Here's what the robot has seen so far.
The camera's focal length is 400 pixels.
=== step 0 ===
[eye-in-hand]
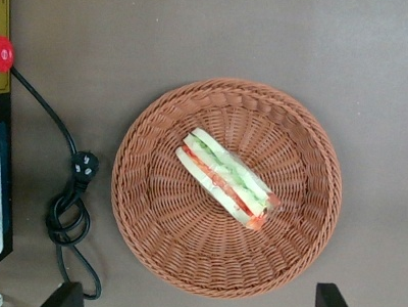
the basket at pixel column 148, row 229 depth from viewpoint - 551 mm.
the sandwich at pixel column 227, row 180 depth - 454 mm.
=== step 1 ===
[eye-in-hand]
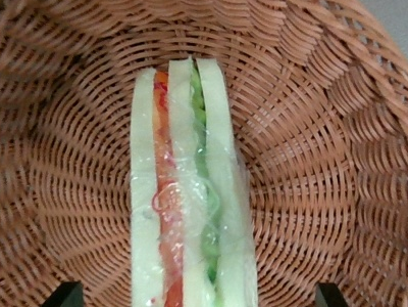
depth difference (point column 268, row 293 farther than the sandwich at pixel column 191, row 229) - 101 mm.
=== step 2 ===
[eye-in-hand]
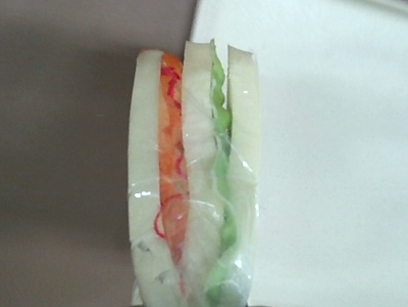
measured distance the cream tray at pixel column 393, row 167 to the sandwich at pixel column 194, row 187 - 228 mm.
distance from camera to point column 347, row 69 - 275 mm.
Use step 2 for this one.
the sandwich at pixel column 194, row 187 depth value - 129 mm.
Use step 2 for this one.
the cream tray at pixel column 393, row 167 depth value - 300 mm.
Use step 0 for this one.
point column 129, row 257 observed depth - 597 mm.
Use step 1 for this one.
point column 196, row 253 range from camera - 156 mm.
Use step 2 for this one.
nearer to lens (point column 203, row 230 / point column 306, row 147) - Point column 203, row 230.
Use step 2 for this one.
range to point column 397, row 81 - 279 mm.
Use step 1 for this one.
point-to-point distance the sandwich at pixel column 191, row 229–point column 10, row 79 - 153 mm.
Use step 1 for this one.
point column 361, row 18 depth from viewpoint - 173 mm.
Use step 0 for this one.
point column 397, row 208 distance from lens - 551 mm.
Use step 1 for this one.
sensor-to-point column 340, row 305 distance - 125 mm.
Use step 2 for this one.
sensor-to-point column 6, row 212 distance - 298 mm.
